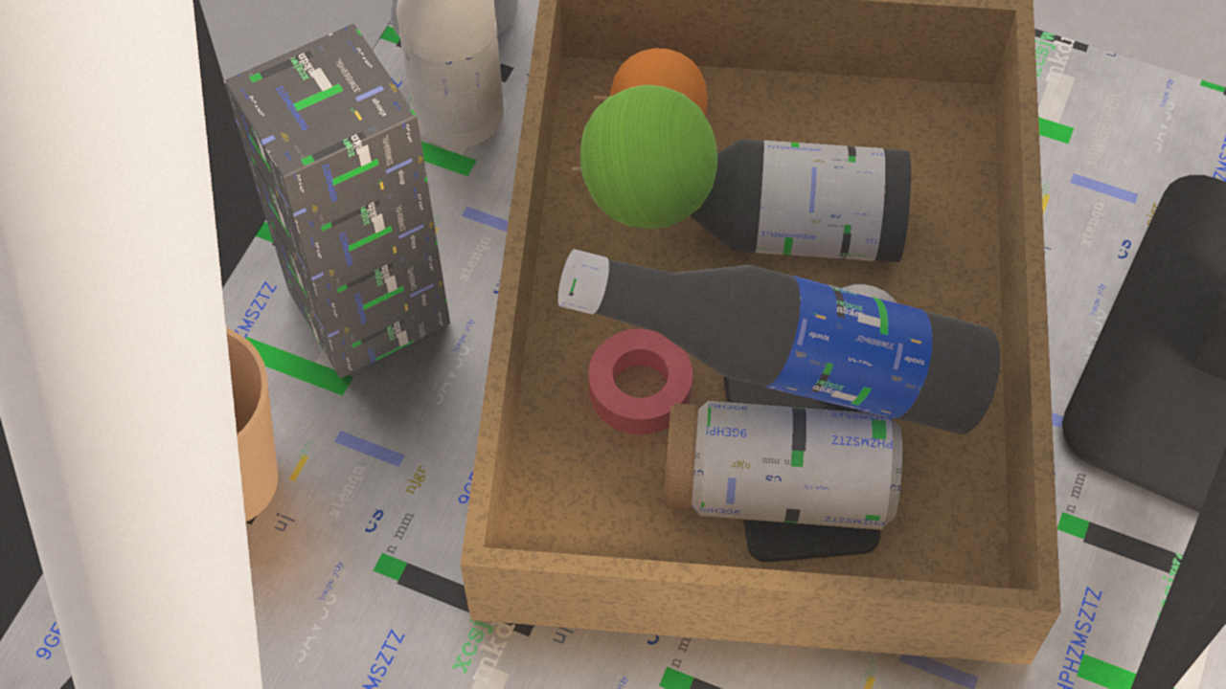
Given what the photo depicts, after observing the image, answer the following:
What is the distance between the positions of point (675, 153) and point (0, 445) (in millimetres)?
796

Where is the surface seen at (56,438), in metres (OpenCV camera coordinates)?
(-0.158, 0.027, 0.501)

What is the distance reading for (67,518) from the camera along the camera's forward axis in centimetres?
53.5

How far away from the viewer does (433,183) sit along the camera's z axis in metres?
1.095

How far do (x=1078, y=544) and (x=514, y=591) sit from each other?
0.314 m

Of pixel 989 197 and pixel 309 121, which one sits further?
pixel 989 197

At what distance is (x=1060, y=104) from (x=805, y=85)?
0.164 meters

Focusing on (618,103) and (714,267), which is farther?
(714,267)

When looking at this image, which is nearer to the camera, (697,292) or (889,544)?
(697,292)

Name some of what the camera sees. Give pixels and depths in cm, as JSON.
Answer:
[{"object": "box", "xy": [344, 196], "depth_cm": 88.9}]

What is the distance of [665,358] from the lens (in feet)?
3.299

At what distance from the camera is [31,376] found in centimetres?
48.1

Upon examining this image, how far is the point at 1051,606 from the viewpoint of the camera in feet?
2.862

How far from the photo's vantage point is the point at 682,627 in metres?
0.932

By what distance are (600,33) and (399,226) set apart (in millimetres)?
250

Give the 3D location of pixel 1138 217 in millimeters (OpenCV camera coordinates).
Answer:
(323, -78, 1080)

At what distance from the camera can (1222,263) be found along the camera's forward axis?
1.051m

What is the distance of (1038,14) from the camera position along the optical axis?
2294 mm
